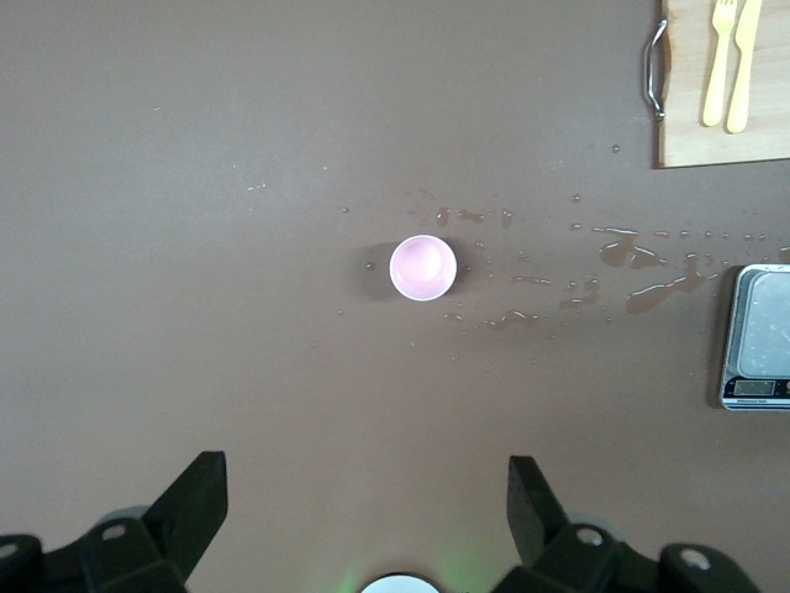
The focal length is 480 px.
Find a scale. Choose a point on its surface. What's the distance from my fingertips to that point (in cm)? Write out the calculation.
Where the fingertips would meet: at (368, 482), depth ≈ 16.4 cm
Scale: at (756, 376), depth ≈ 63.1 cm
Ahead = object depth - fingertip depth = 63.1 - 16.4 = 46.7 cm
Right of the fingertips ≈ 48.6 cm
Down from the fingertips ≈ 3.7 cm
Distance = √(ahead² + right² + down²) = √(46.7² + 48.6² + 3.7²) = 67.5 cm
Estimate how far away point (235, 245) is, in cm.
63.3
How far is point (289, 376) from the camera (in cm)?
66.9
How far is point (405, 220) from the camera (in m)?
0.628
